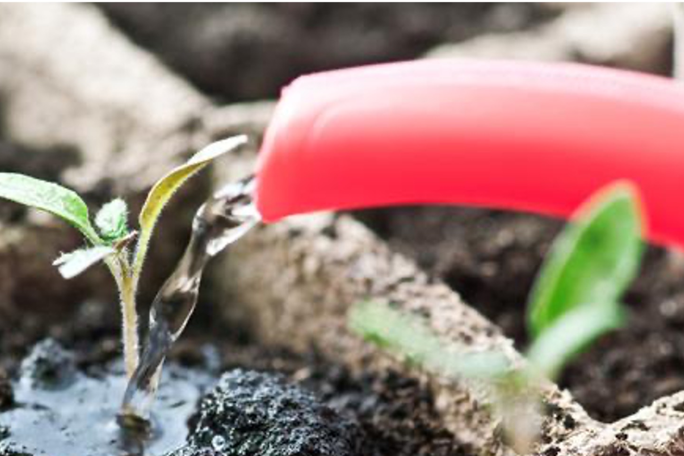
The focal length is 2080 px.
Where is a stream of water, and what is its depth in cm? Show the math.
Location: (185, 291)
Edge pixels: (120, 423), (245, 178)
Apparent span = sqrt((245 - 120)^2 + (423 - 178)^2) = 275 px
Physical span ≈ 2.6 cm
Distance = focal length * physical span / apparent span = 2080 * 2.6 / 275 = 19.7 cm
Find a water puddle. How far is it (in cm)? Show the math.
Location: (91, 415)
Edge pixels: (3, 413), (188, 419)
Apparent span = sqrt((188 - 3)^2 + (419 - 413)^2) = 185 px
Physical span ≈ 1.8 cm
Distance = focal length * physical span / apparent span = 2080 * 1.8 / 185 = 20.2 cm
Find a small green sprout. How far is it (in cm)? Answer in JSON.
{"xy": [555, 340], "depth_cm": 14.7}
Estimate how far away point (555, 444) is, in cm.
18.4
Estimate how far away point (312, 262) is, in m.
0.215
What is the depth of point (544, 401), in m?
0.190
